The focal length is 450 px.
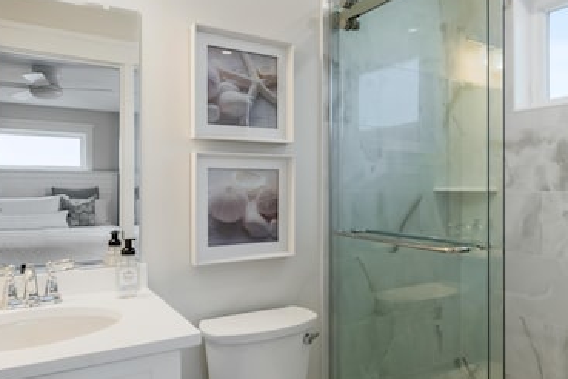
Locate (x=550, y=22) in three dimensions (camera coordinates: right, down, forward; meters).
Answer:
(1.29, -0.81, 2.11)

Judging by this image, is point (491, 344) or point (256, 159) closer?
point (491, 344)

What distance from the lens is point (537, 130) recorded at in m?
2.03

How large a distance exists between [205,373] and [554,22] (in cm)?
220

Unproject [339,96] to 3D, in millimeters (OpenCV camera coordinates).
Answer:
(248, -411, 1985)

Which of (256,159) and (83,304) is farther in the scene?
(256,159)

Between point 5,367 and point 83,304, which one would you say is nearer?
point 5,367

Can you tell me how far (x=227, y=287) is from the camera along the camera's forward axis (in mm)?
1763

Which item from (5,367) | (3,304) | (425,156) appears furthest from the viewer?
(425,156)

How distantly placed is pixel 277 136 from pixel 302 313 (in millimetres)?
707

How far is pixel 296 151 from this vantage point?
1.91m

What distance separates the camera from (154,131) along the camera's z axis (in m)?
1.62

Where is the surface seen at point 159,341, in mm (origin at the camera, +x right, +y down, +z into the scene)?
(-298, 366, 1118)

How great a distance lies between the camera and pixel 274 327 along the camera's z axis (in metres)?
1.61

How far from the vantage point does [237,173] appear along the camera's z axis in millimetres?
1767

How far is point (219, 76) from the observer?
5.61 ft

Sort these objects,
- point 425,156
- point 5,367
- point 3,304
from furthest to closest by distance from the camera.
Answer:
point 425,156, point 3,304, point 5,367

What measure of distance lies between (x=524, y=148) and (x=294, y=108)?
1.13 m

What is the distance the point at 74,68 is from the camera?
152 centimetres

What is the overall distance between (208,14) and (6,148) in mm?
818

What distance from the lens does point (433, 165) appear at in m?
1.63

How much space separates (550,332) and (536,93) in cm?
112

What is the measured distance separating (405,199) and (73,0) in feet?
4.42
